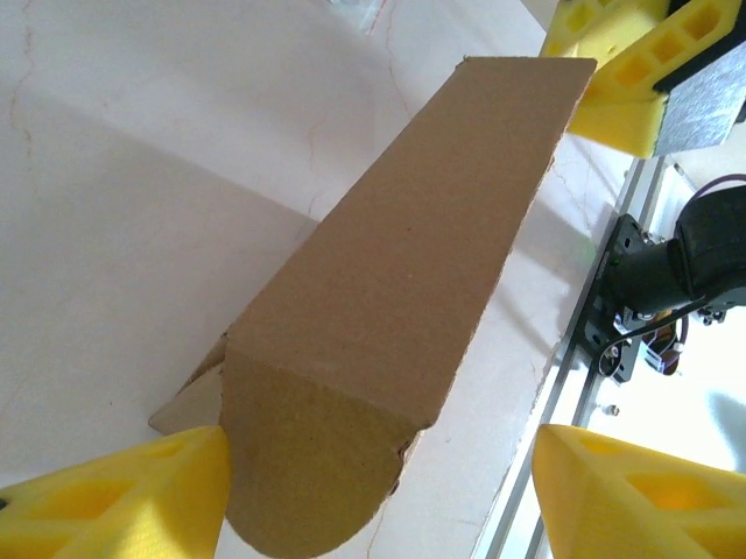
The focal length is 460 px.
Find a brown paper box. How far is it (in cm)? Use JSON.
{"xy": [343, 355], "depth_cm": 8.5}
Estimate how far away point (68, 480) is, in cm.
7.0
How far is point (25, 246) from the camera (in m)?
0.215
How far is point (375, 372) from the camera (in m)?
0.083
